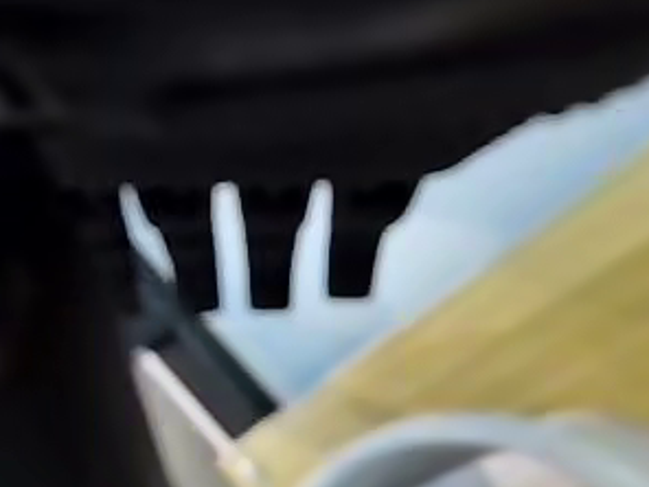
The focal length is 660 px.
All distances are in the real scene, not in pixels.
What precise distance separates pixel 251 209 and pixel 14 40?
2.75 inches

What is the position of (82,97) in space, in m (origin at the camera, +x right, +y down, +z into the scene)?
(-0.019, -0.012, 0.052)

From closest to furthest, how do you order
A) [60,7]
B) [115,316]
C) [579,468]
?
[60,7]
[115,316]
[579,468]

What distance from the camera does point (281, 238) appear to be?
0.127 meters

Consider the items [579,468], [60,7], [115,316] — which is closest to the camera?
[60,7]

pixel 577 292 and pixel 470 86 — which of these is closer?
pixel 470 86

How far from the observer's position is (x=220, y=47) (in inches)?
2.00

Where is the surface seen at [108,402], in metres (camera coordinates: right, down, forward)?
(-0.021, 0.016, 0.062)

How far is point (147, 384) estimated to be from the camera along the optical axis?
27.5 centimetres

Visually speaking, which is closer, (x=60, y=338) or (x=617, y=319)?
(x=60, y=338)

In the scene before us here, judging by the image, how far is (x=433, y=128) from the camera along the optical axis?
0.208 ft

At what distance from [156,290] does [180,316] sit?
0.018m

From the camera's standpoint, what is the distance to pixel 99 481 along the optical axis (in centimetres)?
6.0

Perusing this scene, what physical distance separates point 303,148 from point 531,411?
0.509 feet

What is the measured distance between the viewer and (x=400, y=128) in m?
0.062

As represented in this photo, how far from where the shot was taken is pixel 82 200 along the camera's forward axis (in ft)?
0.208

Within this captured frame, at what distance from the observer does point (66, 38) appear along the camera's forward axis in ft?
0.157

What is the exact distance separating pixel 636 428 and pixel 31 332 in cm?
14.7

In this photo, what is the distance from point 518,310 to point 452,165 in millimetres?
130

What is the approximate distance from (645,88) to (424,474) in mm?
137

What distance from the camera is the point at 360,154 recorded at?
0.066 meters

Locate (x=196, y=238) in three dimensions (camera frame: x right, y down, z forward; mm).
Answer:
(-24, -1, 120)

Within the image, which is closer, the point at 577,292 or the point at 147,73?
the point at 147,73
